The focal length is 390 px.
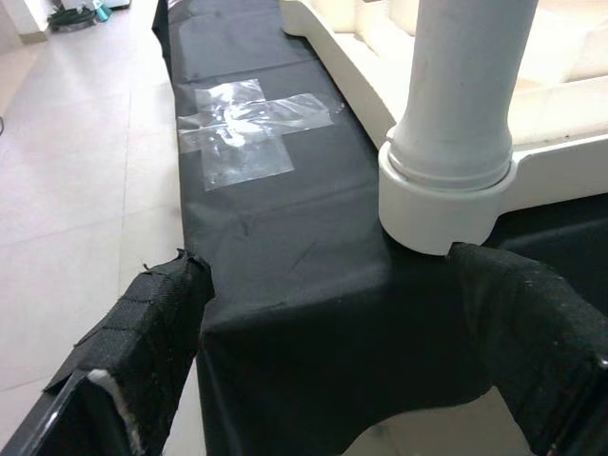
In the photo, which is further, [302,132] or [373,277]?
[302,132]

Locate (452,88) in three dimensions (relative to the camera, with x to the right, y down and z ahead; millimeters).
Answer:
(54, -51, 142)

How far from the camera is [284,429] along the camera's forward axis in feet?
0.67

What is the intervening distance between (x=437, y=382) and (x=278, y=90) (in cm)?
25.8

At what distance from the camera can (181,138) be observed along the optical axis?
29.5 centimetres

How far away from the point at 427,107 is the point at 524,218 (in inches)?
3.78

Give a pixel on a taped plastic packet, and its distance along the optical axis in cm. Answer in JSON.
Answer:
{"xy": [248, 128], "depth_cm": 29.7}

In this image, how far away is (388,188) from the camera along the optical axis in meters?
0.18

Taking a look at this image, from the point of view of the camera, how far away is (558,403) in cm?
6.4

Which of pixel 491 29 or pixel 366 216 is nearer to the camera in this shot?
pixel 491 29

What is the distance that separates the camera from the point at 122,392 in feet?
0.20

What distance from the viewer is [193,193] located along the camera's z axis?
24.3 cm

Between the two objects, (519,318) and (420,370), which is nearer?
(519,318)

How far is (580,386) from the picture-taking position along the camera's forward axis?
5.9 centimetres

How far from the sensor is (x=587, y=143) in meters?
0.17

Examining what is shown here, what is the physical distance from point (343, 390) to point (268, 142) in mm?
171

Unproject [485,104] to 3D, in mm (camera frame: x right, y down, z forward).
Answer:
(68, -46, 144)

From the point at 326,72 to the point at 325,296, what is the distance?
9.74 inches
